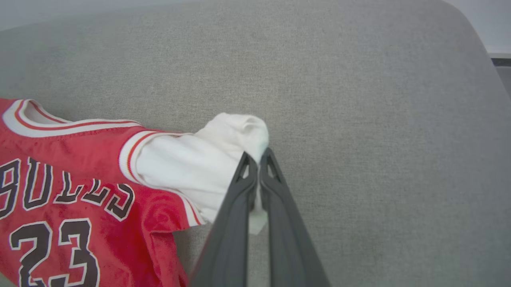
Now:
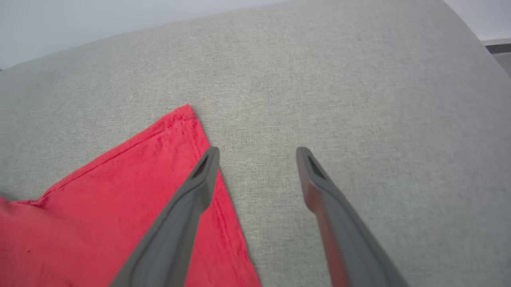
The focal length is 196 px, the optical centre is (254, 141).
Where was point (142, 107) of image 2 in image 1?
[165, 101]
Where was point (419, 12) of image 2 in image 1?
[445, 30]
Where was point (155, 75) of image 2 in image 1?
[177, 66]
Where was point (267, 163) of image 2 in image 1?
[293, 173]
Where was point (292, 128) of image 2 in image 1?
[318, 141]
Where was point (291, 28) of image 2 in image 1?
[320, 32]
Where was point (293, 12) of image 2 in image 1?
[322, 13]
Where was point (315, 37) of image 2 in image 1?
[344, 45]
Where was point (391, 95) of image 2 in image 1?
[411, 117]
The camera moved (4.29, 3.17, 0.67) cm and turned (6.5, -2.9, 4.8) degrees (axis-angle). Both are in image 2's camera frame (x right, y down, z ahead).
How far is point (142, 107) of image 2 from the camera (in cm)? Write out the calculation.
In image 1: (165, 101)
Lens distortion: small
Without the rotation = (165, 101) rotated by (-6.5, 2.9, -4.8) degrees = (176, 131)
Shift in x = 176 - 142 = 34 px
Pixels from centre = 176 - 254 = -78 px
Depth = (focal length * move right - pixels from centre * move ahead) / shift = (196 * 4.29 - (-78) * 0.67) / 34 = (840.84 - (-52.26)) / 34 = 893.1 / 34 = 26.3 cm
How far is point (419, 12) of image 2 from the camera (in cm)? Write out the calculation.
In image 1: (445, 30)
Lens distortion: too large to triangulate
Estimated depth ~ 26.7 cm
